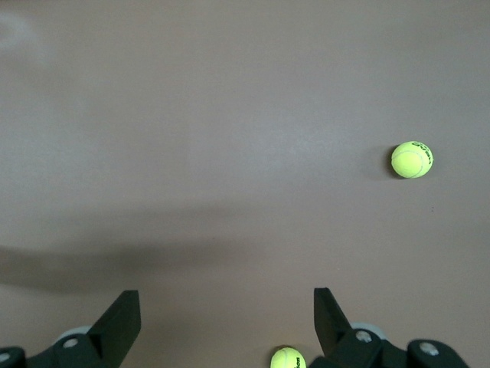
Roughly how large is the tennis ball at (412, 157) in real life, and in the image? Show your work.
Physical span ≈ 6.5 cm
Endpoints: (412, 141), (412, 178)
Span in the image = 178 − 141 = 37 px
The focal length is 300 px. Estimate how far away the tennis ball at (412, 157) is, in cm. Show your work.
Distance = focal length × physical span / span in the image = 300 × 6.5 / 37 = 52.7 cm
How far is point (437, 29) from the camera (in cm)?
55.2
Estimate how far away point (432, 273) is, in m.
0.581
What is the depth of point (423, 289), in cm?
58.4
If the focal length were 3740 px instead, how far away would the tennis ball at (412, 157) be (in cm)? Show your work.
Distance = focal length × physical span / span in the image = 3740 × 6.5 / 37 = 657.0 cm
